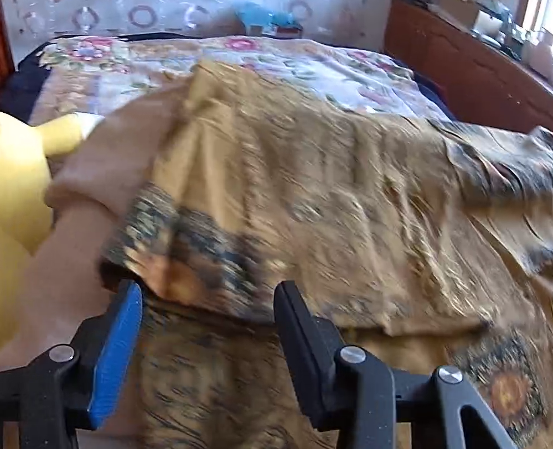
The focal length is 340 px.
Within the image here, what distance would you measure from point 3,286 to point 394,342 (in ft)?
1.108

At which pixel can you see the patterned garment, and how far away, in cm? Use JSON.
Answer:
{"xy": [326, 194], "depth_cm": 21.0}

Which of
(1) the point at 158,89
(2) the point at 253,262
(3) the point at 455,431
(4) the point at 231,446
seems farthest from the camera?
(1) the point at 158,89

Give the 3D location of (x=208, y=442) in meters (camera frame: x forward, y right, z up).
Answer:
(0.118, -0.023, -0.090)

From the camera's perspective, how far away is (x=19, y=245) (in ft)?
1.002

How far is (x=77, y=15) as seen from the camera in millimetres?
1305

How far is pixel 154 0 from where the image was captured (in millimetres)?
1405

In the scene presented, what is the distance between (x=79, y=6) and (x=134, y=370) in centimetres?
189.0

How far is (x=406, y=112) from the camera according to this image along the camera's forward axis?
0.991 meters

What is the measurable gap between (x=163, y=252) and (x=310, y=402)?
0.310 feet

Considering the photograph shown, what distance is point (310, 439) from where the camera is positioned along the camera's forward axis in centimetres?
12.8

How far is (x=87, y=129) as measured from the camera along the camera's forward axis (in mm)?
426

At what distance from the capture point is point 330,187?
21.4 centimetres

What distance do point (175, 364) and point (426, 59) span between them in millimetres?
1998

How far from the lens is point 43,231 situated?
0.348 meters

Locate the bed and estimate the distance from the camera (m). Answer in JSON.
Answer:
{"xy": [299, 67], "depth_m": 1.052}

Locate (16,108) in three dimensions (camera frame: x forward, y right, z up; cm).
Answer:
(57.2, -57.3, 26.3)

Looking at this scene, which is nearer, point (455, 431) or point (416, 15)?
point (455, 431)

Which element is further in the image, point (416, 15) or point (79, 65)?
point (416, 15)
